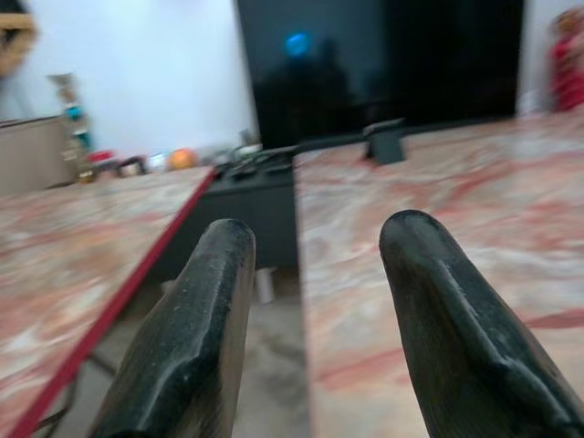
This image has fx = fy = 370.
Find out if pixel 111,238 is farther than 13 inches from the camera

yep

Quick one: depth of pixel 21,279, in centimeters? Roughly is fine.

Estimated at 47 centimeters.

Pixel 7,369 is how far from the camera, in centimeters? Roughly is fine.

31 centimeters, roughly.

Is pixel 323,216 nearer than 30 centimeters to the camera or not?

nope

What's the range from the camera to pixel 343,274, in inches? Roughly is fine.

It's about 15 inches away.

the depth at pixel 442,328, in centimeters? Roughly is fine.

Pixel 442,328 sits about 7 centimeters away.

